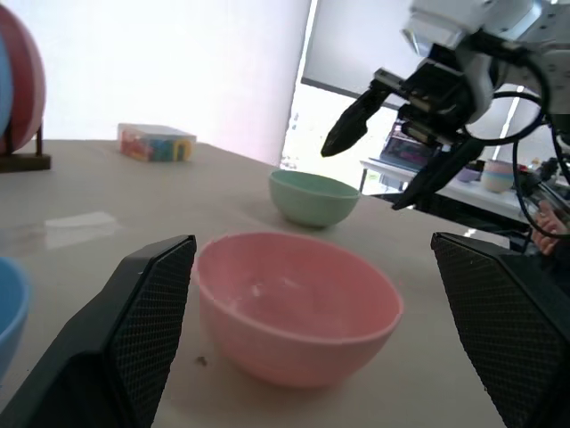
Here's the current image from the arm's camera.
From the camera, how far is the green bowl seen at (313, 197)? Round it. about 43cm
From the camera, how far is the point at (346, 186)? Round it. about 53cm
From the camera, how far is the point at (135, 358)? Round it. about 6cm
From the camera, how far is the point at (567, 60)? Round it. about 27cm
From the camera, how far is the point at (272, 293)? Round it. about 29cm
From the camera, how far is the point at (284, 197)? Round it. about 45cm
